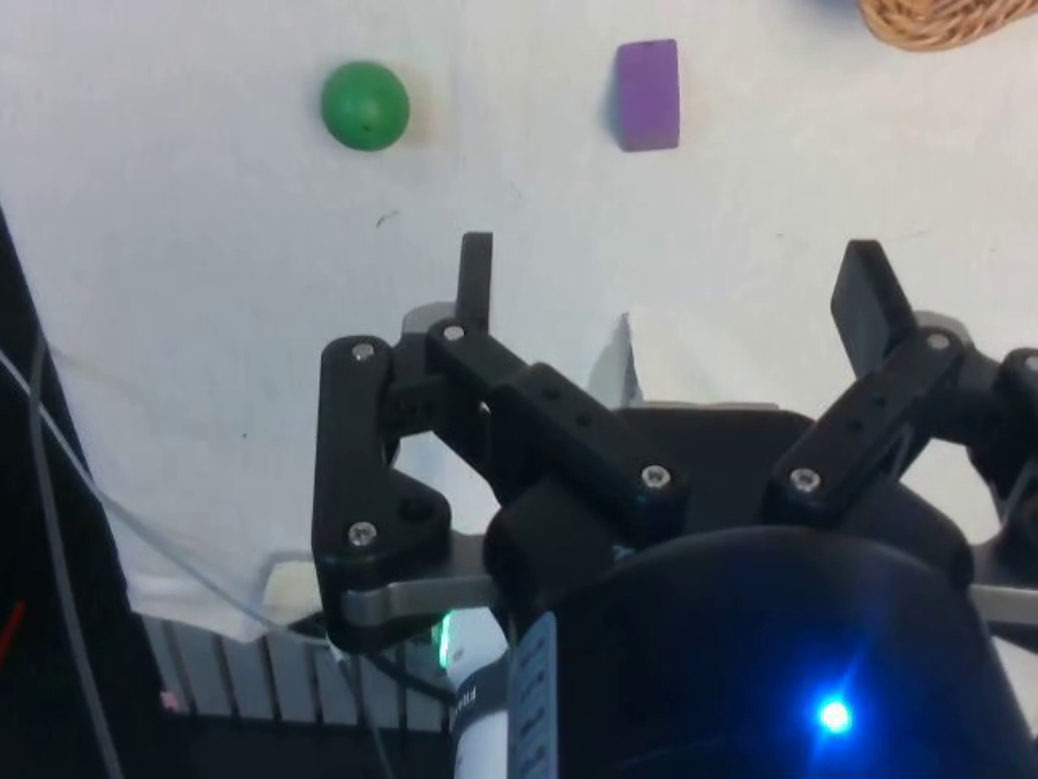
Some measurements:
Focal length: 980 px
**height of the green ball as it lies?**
39 millimetres

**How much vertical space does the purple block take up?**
30 millimetres

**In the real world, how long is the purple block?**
51 millimetres

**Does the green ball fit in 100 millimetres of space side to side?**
yes

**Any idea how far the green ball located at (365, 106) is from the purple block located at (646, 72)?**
137 millimetres

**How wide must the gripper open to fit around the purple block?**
28 millimetres

